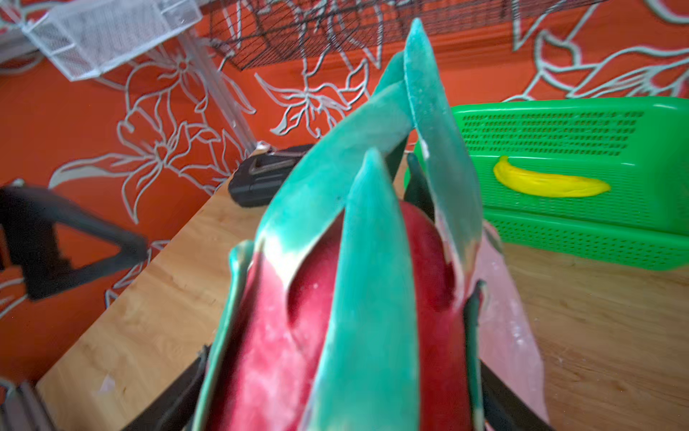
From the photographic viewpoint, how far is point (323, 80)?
58.7 cm

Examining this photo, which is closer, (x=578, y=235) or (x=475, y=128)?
(x=578, y=235)

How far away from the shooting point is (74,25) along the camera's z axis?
41.7 centimetres

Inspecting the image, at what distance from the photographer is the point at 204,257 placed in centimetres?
56.5

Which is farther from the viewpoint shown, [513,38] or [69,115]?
[69,115]

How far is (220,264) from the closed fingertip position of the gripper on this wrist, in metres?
0.513

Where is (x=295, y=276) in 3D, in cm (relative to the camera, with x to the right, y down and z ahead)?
(-1.1, 1.7, 6.4)

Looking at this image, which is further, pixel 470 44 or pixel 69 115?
pixel 69 115

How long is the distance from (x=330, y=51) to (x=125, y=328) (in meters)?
0.695

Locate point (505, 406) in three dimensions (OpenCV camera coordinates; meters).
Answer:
(0.043, 0.047, 0.061)

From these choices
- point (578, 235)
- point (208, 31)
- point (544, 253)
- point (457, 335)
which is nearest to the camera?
point (457, 335)

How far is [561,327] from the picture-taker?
298mm

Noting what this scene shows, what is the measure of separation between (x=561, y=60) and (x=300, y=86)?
0.517 m

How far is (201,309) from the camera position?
0.471m

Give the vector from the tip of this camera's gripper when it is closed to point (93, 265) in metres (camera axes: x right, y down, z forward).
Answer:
(-0.154, -0.016, 0.060)

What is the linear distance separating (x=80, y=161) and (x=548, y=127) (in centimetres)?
92.8

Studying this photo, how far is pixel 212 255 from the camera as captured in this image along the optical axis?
560mm

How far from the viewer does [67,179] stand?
19.73 inches

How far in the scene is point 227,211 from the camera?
2.156 ft

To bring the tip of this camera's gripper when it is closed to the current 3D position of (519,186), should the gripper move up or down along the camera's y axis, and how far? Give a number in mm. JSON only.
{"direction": "up", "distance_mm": 86}

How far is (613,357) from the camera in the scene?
0.882ft

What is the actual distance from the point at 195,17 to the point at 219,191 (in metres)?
0.403

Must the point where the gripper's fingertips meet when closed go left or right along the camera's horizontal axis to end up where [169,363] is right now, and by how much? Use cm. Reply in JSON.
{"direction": "left", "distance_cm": 28.7}

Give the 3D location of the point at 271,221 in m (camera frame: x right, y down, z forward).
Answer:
(-0.019, 0.004, 0.071)

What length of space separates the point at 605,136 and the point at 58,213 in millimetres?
673

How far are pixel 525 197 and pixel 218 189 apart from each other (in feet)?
2.508

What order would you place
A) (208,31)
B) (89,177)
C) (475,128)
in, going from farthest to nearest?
1. (208,31)
2. (89,177)
3. (475,128)
